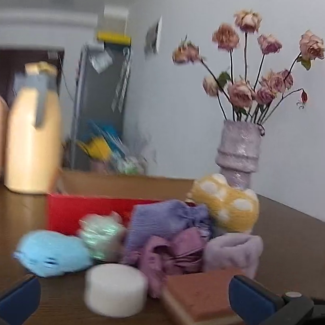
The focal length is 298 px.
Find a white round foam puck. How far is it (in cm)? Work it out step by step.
Pixel: (116, 289)
Edges: (84, 288), (147, 292)
Span in pixels = √((147 - 84)² + (292 - 288)²) = 63 px
Physical span ≈ 6.2 cm
Distance from the camera = focal length · physical span / span in pixels = 298 · 6.2 / 63 = 29.3 cm
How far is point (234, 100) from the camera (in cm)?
70.0
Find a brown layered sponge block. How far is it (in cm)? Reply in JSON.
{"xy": [203, 302], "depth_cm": 25.7}
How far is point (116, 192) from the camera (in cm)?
64.9
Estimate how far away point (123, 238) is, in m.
0.383
